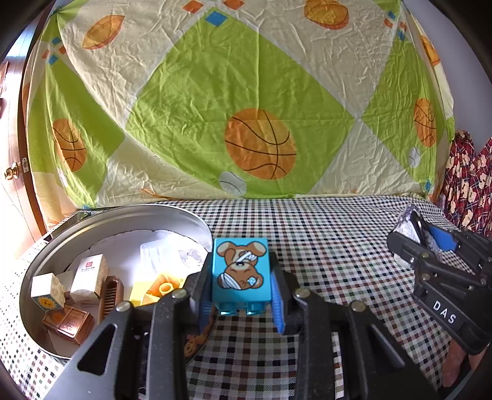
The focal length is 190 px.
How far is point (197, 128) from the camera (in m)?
0.353
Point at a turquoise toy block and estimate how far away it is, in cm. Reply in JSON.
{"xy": [240, 261], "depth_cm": 9.9}
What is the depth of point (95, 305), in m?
0.152
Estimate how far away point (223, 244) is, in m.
0.106
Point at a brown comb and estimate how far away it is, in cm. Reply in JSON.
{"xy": [111, 293], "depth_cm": 16.3}
